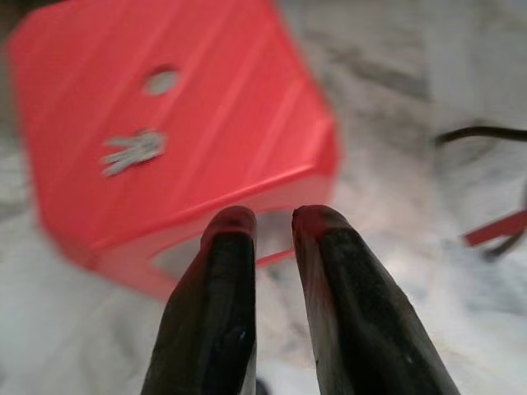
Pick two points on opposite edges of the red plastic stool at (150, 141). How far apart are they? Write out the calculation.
True span ~ 26.4 cm
Edge pixels: (31, 167), (325, 105)
Apparent span = sqrt((325 - 31)**2 + (167 - 105)**2) = 300 px
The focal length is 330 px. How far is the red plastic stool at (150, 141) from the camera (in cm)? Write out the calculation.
Distance = focal length * true span / apparent span = 330 * 26.4 / 300 = 29.0 cm
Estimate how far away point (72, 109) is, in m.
0.304
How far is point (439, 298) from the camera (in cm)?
66.0
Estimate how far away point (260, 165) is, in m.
0.289
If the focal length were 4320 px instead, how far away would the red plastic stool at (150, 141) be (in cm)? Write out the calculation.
Distance = focal length * true span / apparent span = 4320 * 26.4 / 300 = 380.2 cm
